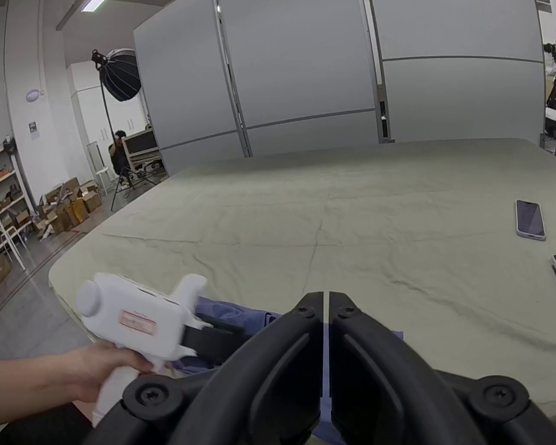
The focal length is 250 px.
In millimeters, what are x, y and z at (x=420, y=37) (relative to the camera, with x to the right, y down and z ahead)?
(794, -1079, 988)

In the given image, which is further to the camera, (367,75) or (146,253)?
(367,75)

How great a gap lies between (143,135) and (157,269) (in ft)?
13.057

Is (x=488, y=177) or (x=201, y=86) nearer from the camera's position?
(x=488, y=177)

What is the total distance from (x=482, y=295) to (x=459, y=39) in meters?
1.521

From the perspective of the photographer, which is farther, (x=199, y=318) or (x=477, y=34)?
(x=477, y=34)

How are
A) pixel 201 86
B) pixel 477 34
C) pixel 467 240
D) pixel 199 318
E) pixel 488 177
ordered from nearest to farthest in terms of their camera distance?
pixel 199 318 → pixel 467 240 → pixel 488 177 → pixel 477 34 → pixel 201 86

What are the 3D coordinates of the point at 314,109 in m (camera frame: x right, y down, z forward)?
(0.224, -0.741, 1.491)

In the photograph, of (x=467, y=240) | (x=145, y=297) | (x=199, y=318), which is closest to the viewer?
(x=145, y=297)

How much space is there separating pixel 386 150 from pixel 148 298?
40.74 inches

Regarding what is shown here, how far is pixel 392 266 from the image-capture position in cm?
42.8

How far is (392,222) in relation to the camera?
538 mm

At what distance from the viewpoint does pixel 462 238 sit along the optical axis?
0.416m

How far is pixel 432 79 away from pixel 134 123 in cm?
691.8

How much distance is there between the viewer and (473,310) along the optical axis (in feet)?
0.946

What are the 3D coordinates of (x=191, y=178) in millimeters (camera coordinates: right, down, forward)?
(-472, -226, 1280)

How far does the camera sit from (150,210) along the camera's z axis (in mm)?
1019

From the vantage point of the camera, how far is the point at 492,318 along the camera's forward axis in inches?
10.26

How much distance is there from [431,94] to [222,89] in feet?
4.779

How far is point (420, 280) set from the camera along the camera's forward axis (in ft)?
1.239

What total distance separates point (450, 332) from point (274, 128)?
1642 millimetres

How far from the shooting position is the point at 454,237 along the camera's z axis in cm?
42.7

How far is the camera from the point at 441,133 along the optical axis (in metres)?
1.248
